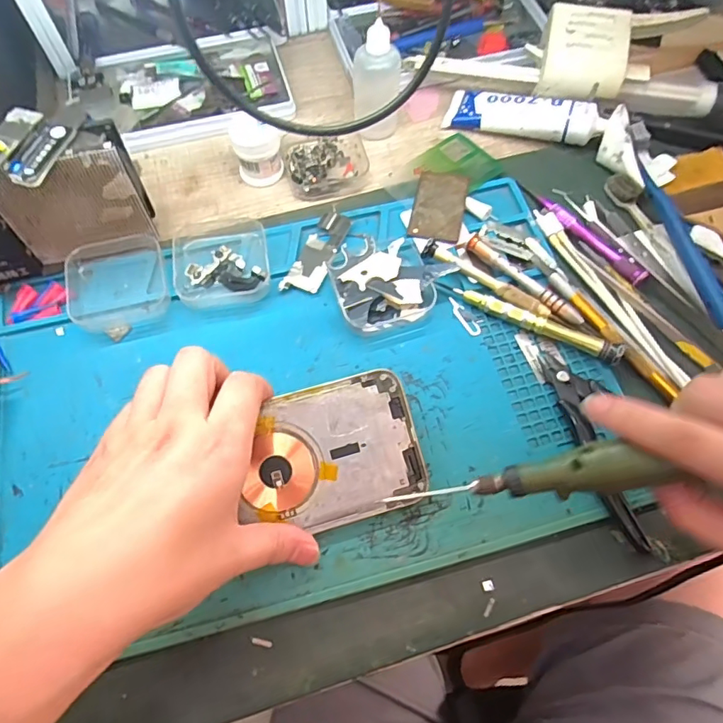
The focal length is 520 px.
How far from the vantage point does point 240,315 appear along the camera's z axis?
34.6 centimetres

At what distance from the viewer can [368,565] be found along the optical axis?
0.914 feet

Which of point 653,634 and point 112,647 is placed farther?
point 653,634

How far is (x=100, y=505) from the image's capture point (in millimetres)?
206

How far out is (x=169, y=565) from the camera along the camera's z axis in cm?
19.8

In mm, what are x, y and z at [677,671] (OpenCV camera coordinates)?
(292, 287, 477)

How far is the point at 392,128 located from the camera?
0.42 m

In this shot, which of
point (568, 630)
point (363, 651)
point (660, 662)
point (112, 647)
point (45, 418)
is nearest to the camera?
point (112, 647)

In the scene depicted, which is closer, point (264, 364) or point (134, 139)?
point (264, 364)

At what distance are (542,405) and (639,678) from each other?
0.35 m

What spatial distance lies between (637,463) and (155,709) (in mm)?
258

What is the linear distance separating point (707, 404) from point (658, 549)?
0.330 feet

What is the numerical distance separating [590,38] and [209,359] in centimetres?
36.8

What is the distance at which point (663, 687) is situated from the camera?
1.538ft

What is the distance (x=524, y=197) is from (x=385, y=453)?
224mm

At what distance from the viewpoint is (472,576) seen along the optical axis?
28.0 centimetres

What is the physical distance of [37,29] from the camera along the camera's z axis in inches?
15.92

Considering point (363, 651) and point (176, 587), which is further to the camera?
point (363, 651)

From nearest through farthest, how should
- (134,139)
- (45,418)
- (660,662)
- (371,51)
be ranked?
(45,418) < (371,51) < (134,139) < (660,662)

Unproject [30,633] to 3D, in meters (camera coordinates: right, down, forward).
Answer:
(-0.110, 0.090, 0.170)

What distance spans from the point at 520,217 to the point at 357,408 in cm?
19.8

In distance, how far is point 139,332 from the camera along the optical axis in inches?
13.35

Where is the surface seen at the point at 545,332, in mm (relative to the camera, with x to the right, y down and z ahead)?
(118, -18, 333)
